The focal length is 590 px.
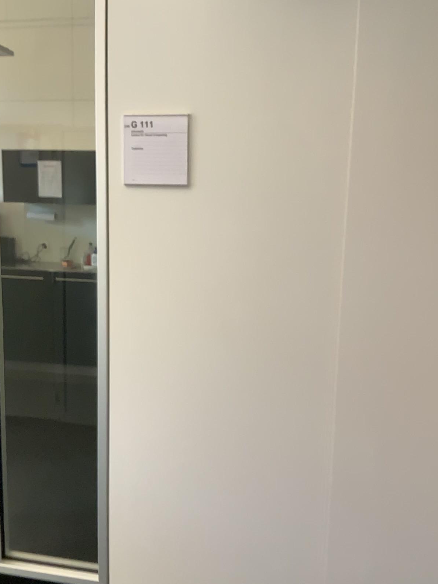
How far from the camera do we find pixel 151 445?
6.49ft

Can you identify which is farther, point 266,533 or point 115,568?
point 115,568

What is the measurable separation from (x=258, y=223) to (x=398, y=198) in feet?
1.36

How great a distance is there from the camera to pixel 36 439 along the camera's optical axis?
3.56m

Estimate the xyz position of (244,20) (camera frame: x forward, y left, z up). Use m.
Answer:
(1.74, -0.08, 0.79)

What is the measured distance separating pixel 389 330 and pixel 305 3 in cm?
98

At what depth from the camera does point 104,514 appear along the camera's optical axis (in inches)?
80.3

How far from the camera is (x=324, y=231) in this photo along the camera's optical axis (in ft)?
5.83

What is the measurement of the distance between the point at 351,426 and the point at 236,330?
1.53 feet

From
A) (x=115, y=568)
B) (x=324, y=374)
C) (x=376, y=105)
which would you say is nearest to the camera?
(x=376, y=105)

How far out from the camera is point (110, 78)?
1833mm

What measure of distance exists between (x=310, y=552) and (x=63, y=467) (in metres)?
1.75

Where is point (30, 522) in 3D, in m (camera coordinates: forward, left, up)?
(2.67, 0.86, -1.05)

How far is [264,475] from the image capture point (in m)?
1.92

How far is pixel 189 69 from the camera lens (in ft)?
5.86

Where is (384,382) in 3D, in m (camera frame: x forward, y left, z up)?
(1.80, -0.50, -0.28)

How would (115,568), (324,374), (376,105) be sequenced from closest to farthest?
1. (376,105)
2. (324,374)
3. (115,568)

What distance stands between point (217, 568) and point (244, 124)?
146 centimetres

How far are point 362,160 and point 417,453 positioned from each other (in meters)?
0.90

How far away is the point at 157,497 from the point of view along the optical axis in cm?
200

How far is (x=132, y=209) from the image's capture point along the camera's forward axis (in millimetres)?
1886

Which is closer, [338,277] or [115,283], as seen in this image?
[338,277]
